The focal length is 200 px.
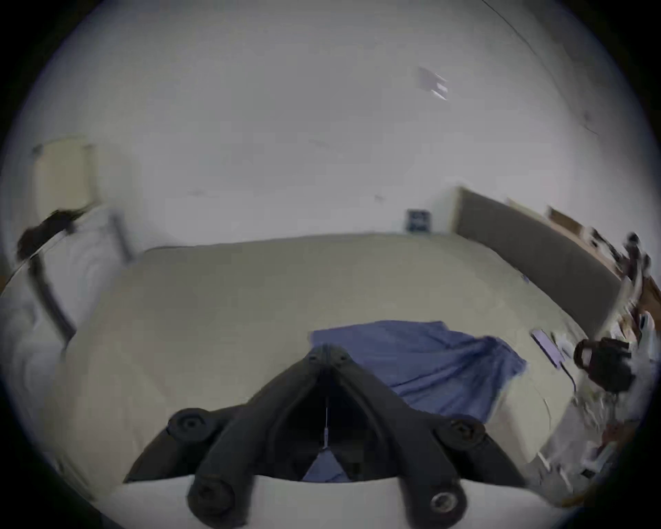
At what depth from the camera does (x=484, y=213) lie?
0.89 meters

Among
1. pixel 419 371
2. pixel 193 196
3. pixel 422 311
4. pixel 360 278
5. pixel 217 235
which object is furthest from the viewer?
pixel 217 235

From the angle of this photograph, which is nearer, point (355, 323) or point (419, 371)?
point (419, 371)

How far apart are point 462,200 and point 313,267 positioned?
1.08 metres

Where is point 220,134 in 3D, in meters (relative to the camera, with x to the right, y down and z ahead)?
(-0.523, -0.621, 0.690)

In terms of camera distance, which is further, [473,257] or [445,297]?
[473,257]

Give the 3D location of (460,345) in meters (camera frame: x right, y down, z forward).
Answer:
(0.331, 0.205, 0.401)

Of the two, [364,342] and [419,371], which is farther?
[364,342]

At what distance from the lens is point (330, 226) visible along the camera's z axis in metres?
1.05

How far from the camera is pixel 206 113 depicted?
2.015ft

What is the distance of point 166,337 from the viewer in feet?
1.22

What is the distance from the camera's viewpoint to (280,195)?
911mm

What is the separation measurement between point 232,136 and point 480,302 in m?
1.25

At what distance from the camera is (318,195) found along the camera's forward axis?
95.3 centimetres

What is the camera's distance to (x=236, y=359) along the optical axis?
367 millimetres

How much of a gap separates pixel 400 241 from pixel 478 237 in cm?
52.3

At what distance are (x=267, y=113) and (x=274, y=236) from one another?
63.3 centimetres

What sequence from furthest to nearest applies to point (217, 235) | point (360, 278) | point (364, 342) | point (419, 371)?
point (217, 235) > point (360, 278) > point (364, 342) > point (419, 371)

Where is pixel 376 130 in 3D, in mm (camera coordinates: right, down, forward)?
(234, -701, 838)

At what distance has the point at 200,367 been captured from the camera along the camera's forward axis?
1.081 ft

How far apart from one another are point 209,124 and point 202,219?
496 millimetres

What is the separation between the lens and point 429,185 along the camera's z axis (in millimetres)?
1047

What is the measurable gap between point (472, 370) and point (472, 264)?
1.980 ft
